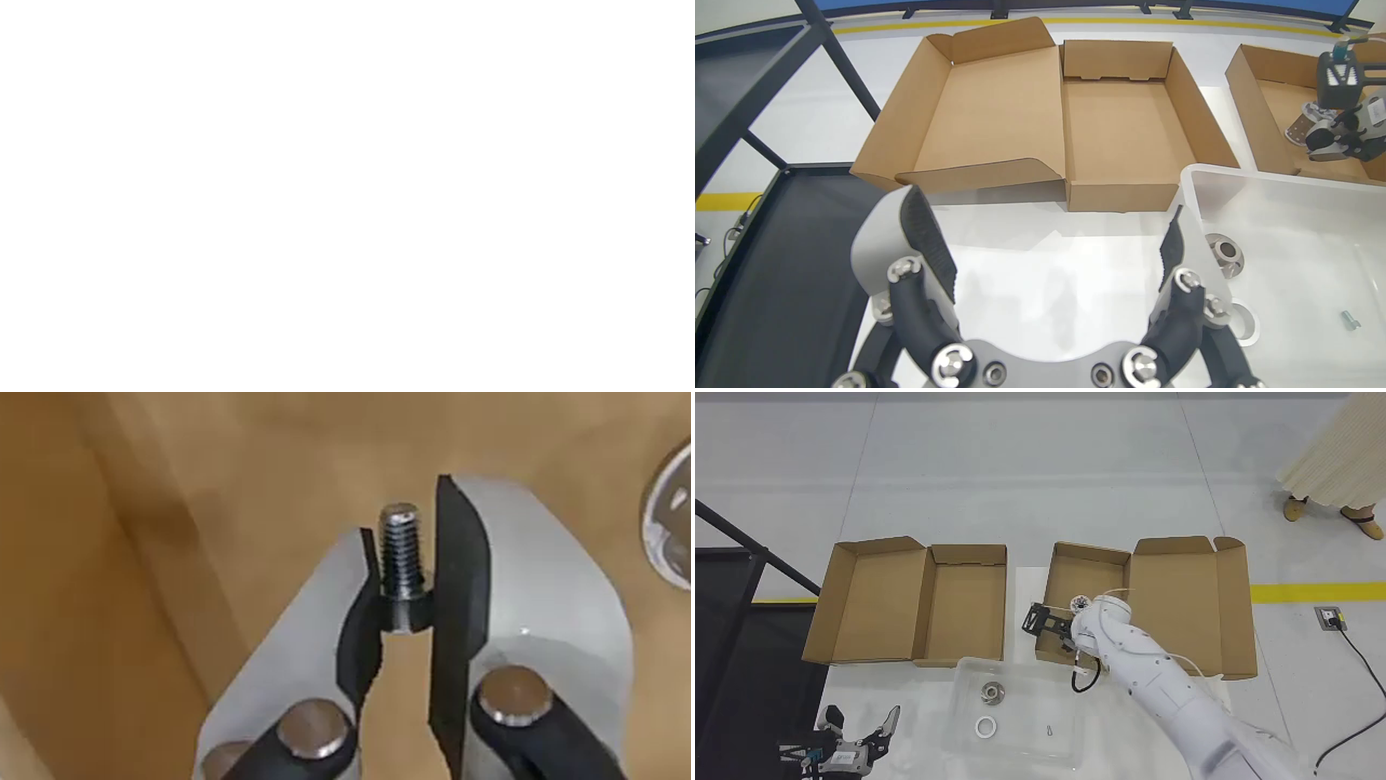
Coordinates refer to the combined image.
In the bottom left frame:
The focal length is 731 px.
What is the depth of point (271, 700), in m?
0.091
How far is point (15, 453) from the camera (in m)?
0.130
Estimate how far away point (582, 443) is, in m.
0.172
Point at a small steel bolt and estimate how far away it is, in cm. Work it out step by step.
Location: (406, 571)
Edge pixels: (397, 504), (410, 633)
Size in the image = √((410 − 397)² + (633 − 504)²) = 130 px
Real size ≈ 2.2 cm
Depth = focal length × real size ÷ size in the image = 731 × 2.2 ÷ 130 = 12.4 cm
